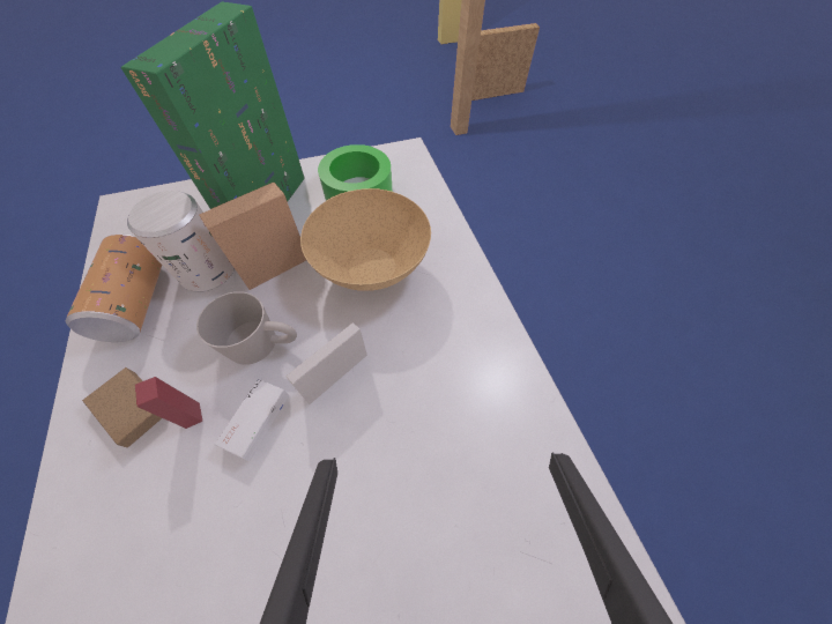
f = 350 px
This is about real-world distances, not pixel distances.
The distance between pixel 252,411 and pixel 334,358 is 4.0 inches.
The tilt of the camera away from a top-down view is 32°.
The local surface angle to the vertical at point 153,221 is 90°.
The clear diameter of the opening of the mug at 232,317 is 2.7 inches.
